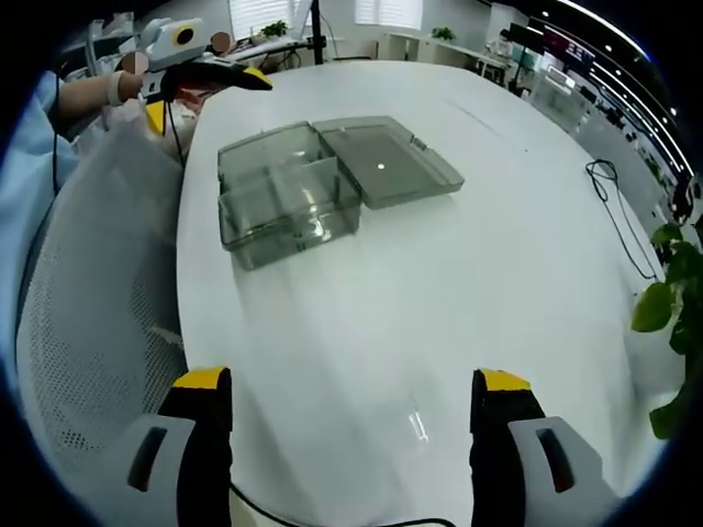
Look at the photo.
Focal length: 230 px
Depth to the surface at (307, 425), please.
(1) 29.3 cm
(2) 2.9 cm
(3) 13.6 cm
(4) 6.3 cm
(3) 13.6 cm
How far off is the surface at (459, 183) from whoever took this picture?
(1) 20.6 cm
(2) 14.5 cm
(1) 20.6 cm
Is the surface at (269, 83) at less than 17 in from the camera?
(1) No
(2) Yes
(2) Yes
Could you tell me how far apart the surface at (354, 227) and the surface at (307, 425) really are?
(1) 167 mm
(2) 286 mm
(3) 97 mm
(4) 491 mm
(1) 167 mm
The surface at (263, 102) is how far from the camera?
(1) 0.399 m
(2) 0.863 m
(1) 0.399 m
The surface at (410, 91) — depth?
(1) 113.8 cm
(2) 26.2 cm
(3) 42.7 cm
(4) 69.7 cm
(3) 42.7 cm
